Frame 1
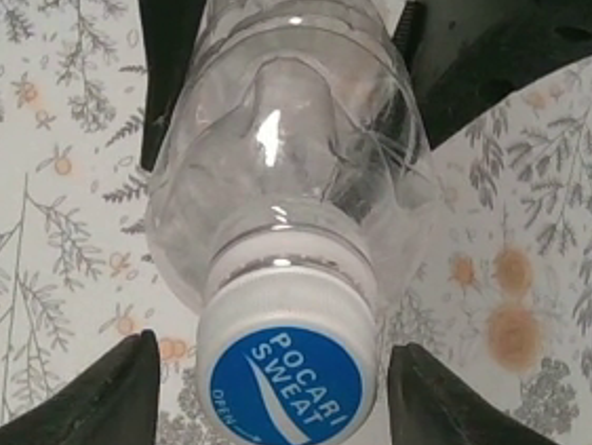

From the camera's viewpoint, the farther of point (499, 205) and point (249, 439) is point (499, 205).
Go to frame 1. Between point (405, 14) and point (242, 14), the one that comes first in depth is point (242, 14).
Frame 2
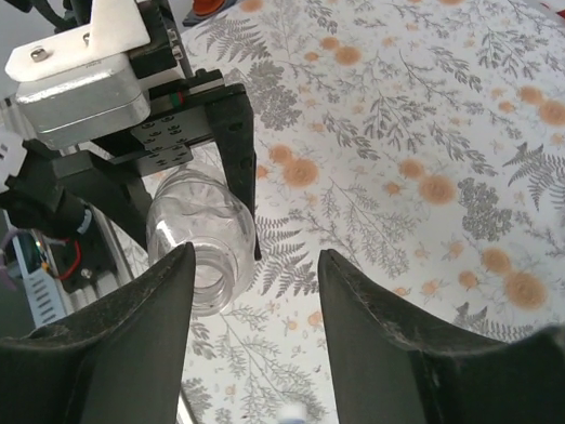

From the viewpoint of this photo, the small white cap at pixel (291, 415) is 0.442 m away.
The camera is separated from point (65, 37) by 0.153 m.
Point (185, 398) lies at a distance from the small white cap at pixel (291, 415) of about 0.116 m.
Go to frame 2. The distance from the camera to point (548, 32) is 0.629 m.
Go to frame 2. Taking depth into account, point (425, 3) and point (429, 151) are 0.292 m apart.
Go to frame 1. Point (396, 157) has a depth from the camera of 0.175 m.
